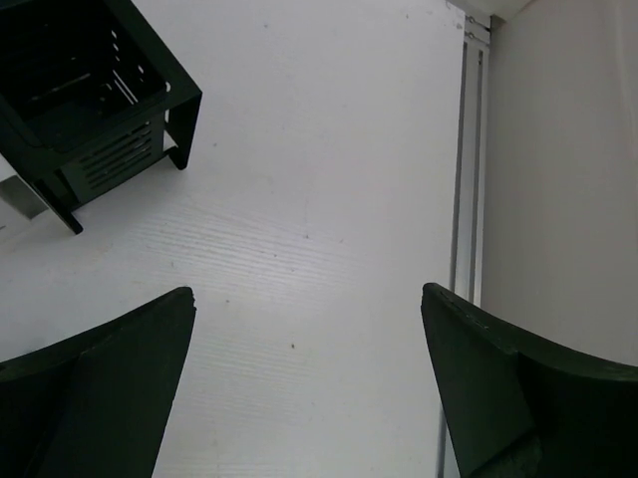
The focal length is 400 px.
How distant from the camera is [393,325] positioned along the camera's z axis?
410mm

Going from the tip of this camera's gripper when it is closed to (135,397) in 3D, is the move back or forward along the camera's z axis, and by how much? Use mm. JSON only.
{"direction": "back", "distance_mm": 48}

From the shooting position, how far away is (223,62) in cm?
39.3

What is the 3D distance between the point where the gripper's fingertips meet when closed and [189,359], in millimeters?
221

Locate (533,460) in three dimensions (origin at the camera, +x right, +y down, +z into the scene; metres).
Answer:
(0.040, 0.041, 0.073)

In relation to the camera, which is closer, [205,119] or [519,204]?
[205,119]

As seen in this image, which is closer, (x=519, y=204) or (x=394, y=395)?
(x=394, y=395)

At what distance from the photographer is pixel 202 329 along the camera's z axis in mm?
336

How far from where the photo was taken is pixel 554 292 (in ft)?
1.360

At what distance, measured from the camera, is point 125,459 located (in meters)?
0.096

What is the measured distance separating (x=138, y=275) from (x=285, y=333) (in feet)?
0.450

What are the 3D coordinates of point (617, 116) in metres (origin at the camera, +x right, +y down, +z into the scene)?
(0.302, -0.128, 0.396)

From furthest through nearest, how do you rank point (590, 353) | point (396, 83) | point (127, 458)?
1. point (396, 83)
2. point (590, 353)
3. point (127, 458)

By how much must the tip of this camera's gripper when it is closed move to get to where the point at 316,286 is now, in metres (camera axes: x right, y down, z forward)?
(0.001, 0.024, 0.235)

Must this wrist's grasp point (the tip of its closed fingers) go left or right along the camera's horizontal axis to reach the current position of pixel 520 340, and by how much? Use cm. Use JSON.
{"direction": "right", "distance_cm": 5.0}

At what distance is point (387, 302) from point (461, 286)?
0.105 metres

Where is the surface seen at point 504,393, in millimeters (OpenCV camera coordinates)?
(38, 32, 81)

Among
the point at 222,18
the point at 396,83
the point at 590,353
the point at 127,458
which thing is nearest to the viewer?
the point at 127,458

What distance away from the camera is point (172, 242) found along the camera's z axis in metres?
0.340

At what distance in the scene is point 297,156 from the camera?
1.326 ft

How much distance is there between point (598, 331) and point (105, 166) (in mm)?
439

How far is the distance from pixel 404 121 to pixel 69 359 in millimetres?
450

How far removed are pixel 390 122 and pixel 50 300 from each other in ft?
1.242

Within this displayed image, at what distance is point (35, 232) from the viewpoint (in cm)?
30.2

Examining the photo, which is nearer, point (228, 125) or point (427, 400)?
point (228, 125)

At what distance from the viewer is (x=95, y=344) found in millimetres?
89
